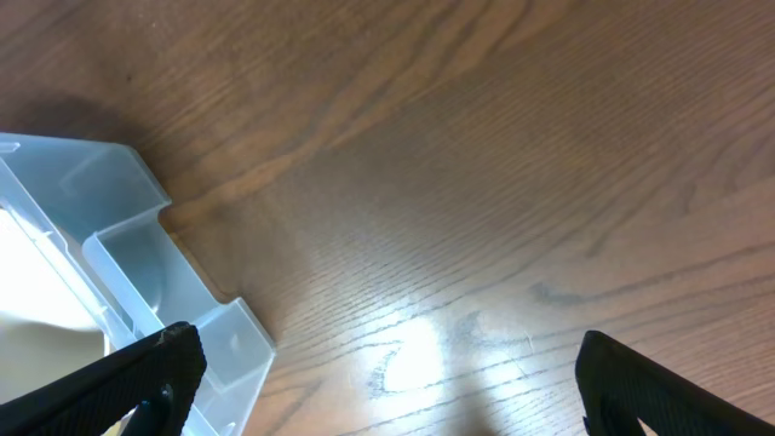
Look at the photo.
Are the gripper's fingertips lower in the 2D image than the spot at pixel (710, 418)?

no

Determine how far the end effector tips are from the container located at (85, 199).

283 millimeters

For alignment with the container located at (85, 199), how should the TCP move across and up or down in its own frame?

left 213 millimeters / down 32 millimeters

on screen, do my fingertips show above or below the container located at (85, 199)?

below

